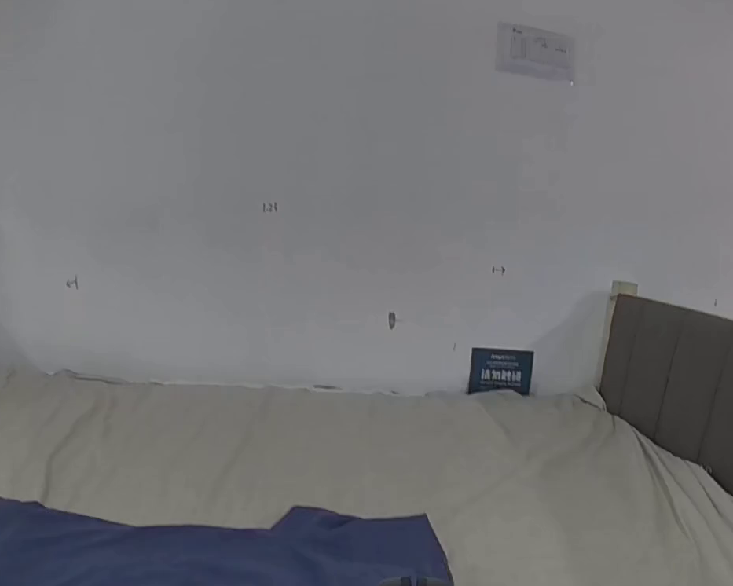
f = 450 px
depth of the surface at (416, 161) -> Roughly 114.3 centimetres.
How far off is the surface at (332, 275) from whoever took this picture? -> Roughly 117.7 centimetres.
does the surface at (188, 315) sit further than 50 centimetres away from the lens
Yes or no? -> Yes.
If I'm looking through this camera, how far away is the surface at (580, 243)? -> Roughly 113.9 centimetres.
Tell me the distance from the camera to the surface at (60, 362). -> Roughly 123.2 centimetres.
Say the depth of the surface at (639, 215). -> Roughly 112.1 centimetres.
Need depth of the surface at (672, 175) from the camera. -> Roughly 110.3 centimetres.
